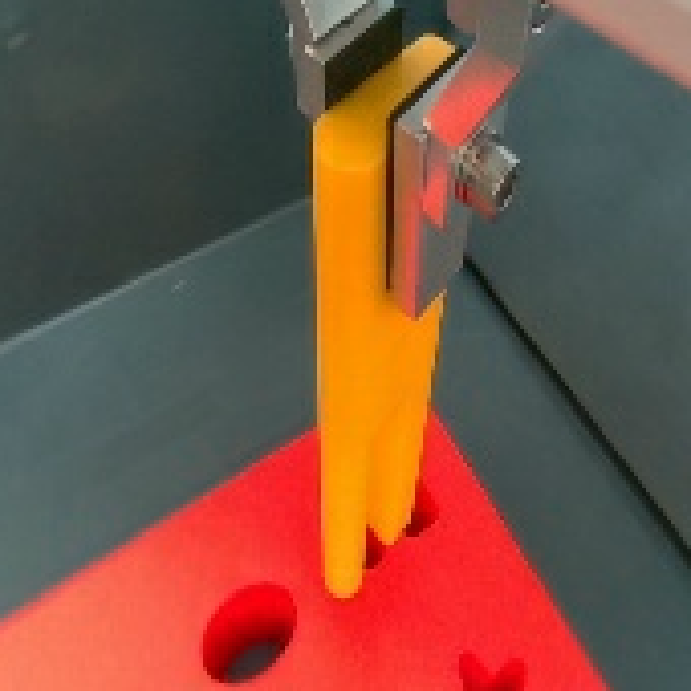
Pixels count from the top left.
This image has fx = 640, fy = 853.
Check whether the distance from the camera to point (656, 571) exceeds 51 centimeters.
No
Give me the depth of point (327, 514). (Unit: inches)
I'd say 8.0 inches.
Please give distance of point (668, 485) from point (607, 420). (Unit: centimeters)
Roughly 4.0 centimeters.
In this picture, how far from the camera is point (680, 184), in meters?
Roughly 0.335 meters.
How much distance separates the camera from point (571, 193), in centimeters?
It's roughly 37.2 centimeters from the lens.
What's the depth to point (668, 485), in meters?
0.326 meters or so.
